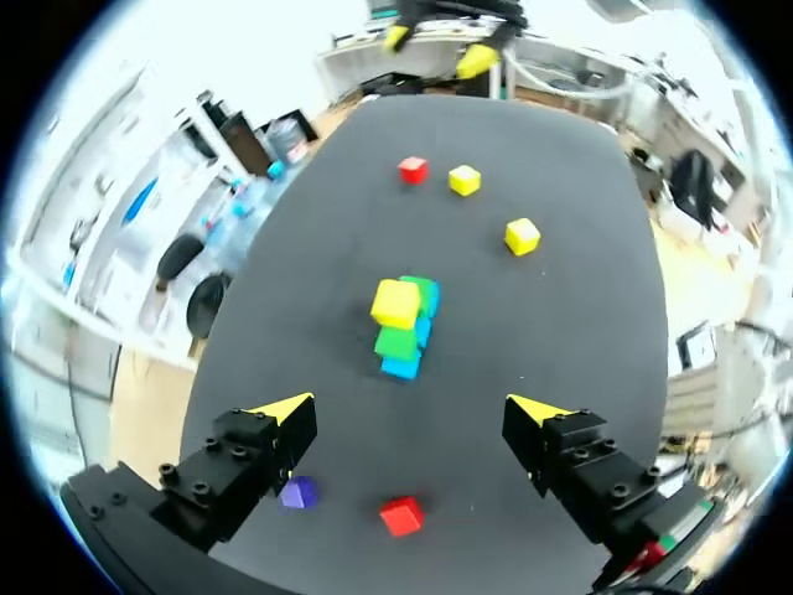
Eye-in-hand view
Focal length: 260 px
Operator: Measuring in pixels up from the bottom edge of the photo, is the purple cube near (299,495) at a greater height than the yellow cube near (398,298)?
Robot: no
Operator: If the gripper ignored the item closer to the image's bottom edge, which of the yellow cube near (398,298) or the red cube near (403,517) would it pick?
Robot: the yellow cube
